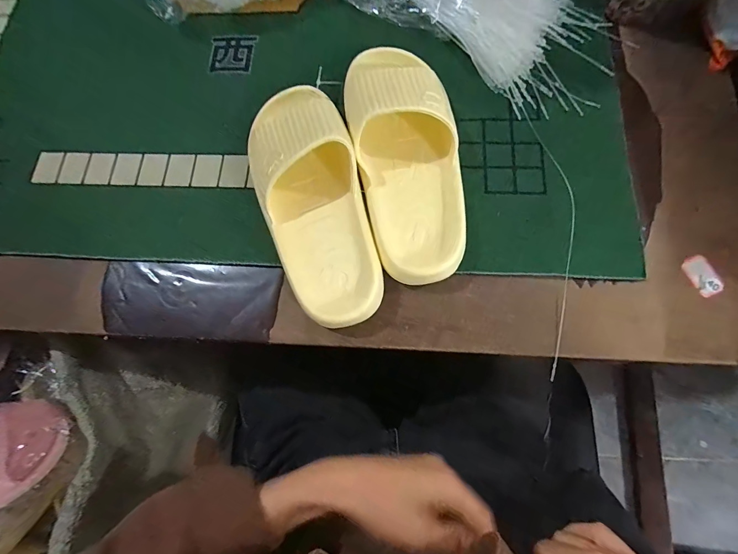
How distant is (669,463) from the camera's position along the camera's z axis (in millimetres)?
877

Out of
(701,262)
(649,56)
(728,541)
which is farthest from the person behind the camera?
(728,541)

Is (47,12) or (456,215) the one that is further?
(47,12)

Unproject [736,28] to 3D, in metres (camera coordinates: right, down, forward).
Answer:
(0.371, -0.251, 0.353)

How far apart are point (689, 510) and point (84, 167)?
4.512 feet

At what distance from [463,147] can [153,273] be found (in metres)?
0.341

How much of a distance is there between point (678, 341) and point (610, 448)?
2.635 feet

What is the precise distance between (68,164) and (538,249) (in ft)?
1.693

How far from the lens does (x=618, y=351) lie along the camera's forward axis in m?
0.305

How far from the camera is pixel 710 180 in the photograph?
0.339 m

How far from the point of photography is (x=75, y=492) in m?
0.364

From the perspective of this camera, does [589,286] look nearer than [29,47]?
Yes

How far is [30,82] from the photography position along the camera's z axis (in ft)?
1.673

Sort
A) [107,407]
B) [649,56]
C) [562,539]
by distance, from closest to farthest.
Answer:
[562,539]
[649,56]
[107,407]

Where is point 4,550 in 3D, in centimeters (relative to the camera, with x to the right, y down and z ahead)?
(-44.3, 33.2, 42.5)

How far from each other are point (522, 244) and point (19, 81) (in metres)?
0.691

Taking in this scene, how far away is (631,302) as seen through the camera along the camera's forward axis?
1.024ft

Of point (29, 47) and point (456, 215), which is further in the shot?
point (29, 47)

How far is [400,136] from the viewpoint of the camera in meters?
0.356

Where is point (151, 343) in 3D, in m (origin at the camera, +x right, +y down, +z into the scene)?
(-0.304, 0.093, 0.488)

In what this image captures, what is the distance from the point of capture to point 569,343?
1.008ft

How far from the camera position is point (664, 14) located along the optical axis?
1.313 ft

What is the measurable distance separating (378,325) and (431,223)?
0.107 m
